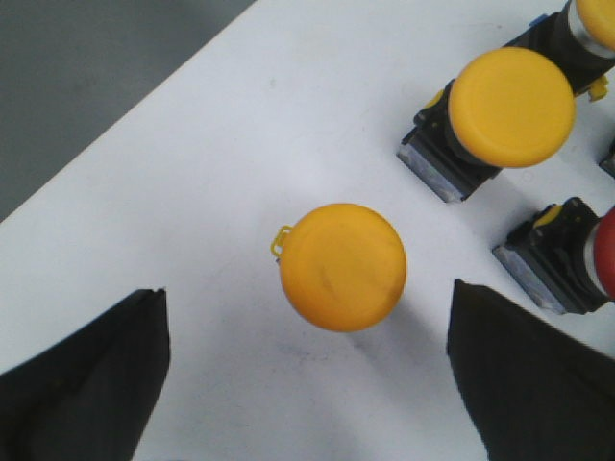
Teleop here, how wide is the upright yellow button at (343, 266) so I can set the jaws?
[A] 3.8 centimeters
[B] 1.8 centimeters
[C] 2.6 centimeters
[A]
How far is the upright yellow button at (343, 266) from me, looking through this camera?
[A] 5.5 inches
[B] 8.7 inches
[A]
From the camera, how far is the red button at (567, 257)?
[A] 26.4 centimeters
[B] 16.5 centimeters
[B]
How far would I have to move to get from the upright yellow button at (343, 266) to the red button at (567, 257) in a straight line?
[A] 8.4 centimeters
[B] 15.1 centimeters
[A]
